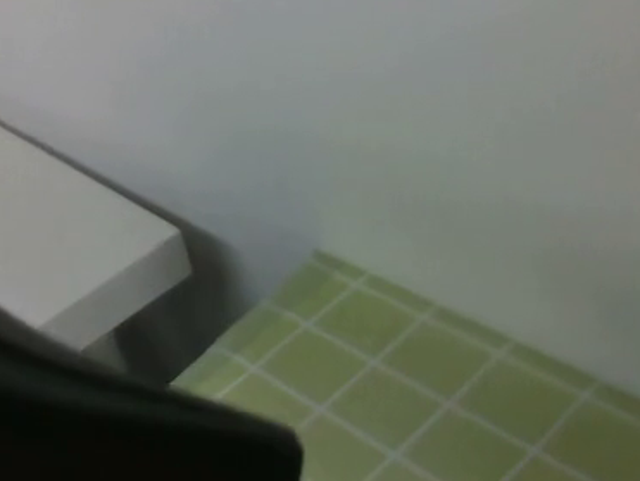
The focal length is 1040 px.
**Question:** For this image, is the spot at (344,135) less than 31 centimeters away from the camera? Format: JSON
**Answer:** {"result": false}

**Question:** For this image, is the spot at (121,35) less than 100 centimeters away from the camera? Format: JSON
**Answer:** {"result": true}

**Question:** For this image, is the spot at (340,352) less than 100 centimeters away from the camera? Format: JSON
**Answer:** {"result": true}

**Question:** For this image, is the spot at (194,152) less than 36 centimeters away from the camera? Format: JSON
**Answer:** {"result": false}

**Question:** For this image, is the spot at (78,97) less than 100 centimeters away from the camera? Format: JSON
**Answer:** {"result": true}

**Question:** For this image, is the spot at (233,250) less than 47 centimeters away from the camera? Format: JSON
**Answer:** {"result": false}

